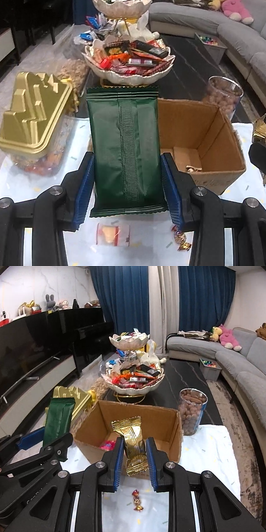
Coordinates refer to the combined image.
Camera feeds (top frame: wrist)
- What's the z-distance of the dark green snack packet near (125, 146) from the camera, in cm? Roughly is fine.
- ~12 centimeters
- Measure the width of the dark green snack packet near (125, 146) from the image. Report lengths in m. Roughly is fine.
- ~0.04 meters
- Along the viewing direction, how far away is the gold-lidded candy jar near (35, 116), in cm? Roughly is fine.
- ~31 centimeters
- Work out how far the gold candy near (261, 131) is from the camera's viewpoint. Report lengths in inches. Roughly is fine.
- ~4 inches
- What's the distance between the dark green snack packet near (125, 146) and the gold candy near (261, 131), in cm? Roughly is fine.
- ~10 centimeters
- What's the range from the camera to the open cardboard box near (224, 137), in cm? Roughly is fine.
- ~30 centimeters
